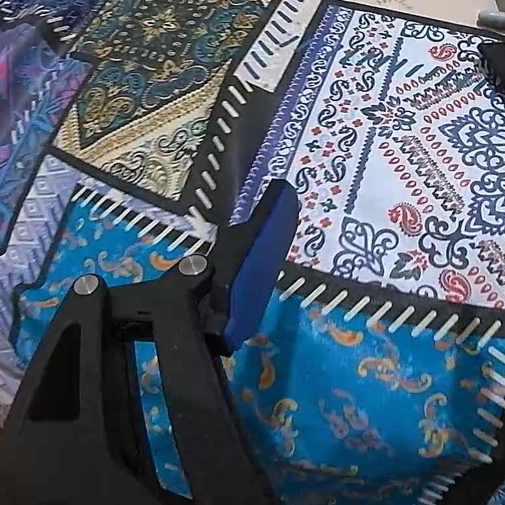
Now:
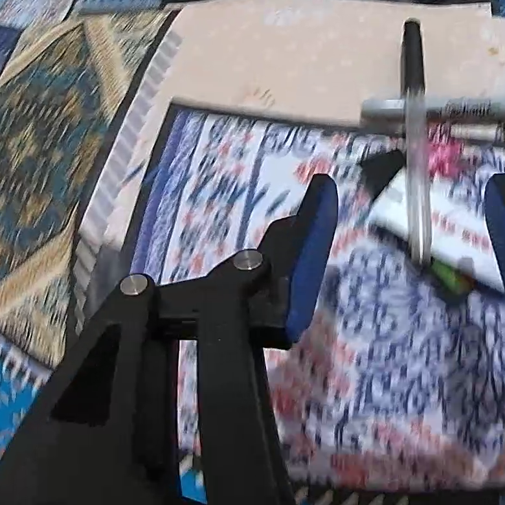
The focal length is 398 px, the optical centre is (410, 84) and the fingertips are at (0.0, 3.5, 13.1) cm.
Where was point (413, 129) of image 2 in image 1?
out of view
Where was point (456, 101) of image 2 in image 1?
out of view
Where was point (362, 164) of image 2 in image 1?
[479, 51]
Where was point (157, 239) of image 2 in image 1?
[308, 87]
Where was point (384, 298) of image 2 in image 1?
[494, 142]
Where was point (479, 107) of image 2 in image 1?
out of view
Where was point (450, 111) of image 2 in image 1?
out of view
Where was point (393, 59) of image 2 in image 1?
out of view
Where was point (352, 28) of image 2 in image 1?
out of view
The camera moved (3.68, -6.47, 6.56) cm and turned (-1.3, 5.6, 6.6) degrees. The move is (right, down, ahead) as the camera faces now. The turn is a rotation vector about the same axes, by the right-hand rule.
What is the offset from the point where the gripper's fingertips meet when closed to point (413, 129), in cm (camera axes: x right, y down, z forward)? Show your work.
Match in image 1: out of view, so can't triangulate
Depth ≈ 18.0 cm
Right of the camera = (x − centre x) × depth / focal length = (413 − 410) × 18.0 / 398 = 0.1 cm
Down from the camera = (y − centre y) × depth / focal length = (129 − 84) × 18.0 / 398 = 2.0 cm
Offset = (right, down, depth) − fingertips = (0.1, 2.0, 18.0) − (0.0, 3.5, 13.1) = (0.1, -1.5, 4.9) cm
Would the fingertips close on that exact spot? no
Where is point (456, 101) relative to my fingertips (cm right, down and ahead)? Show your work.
Match in image 1: out of view, so can't triangulate
Depth ≈ 19.6 cm
Right of the camera = (x − centre x) × depth / focal length = (456 − 410) × 19.6 / 398 = 2.3 cm
Down from the camera = (y − centre y) × depth / focal length = (101 − 84) × 19.6 / 398 = 0.8 cm
Offset = (right, down, depth) − fingertips = (2.3, 0.8, 19.6) − (0.0, 3.5, 13.1) = (2.3, -2.7, 6.5) cm
Would the fingertips close on that exact spot? no
